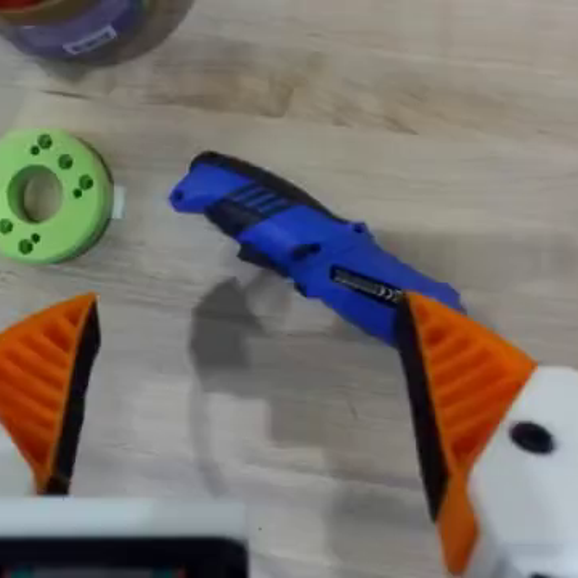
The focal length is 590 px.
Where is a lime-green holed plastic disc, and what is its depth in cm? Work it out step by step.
Position in the image: (48, 241)
Edges: (41, 130), (41, 262)
Size in the image = 262 - 130 = 132 px
Physical size ≈ 8.6 cm
Depth = focal length · physical size / size in the image = 590 · 8.6 / 132 = 38.4 cm
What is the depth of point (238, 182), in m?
0.337
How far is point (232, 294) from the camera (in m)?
0.389
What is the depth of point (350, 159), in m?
0.383
